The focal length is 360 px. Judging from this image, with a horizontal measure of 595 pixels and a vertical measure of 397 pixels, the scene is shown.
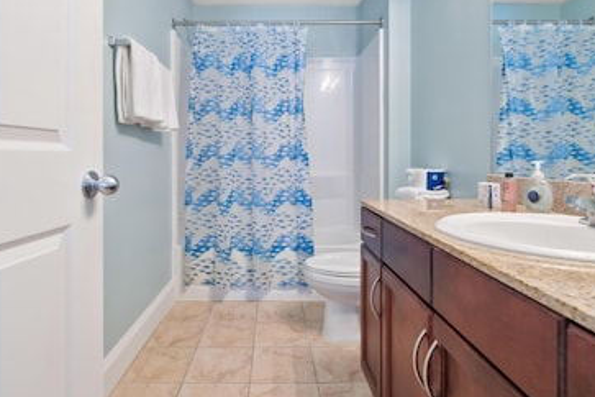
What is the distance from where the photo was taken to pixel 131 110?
156 centimetres

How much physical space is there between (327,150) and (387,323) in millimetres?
1953

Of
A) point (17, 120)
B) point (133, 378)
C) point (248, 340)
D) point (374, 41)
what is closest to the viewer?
point (17, 120)

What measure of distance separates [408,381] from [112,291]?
1.25 metres

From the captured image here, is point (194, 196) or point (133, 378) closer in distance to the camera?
point (133, 378)

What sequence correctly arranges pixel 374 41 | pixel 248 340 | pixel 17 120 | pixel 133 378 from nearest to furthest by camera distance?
1. pixel 17 120
2. pixel 133 378
3. pixel 248 340
4. pixel 374 41

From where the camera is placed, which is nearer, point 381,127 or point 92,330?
point 92,330

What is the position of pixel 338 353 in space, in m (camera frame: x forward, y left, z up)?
(1.93, -0.20, -0.77)

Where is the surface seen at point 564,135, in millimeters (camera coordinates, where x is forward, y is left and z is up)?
(1174, -844, 213)

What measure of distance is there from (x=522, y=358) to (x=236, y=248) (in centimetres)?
206

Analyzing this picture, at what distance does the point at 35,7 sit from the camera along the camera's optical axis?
574 mm

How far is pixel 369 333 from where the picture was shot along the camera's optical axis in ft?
4.88

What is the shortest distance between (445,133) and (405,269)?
1018 mm

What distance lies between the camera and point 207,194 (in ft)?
8.24

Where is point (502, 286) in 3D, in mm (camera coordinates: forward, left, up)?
(635, -336, -138)

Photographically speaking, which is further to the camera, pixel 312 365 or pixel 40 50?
pixel 312 365

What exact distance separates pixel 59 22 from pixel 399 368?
127cm

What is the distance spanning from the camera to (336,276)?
189 centimetres

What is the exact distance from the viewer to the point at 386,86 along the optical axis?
2.28 metres

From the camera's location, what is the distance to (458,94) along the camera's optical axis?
1678mm

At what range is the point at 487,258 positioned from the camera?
69 cm

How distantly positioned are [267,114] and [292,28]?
61cm

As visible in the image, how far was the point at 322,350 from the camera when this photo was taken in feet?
6.40
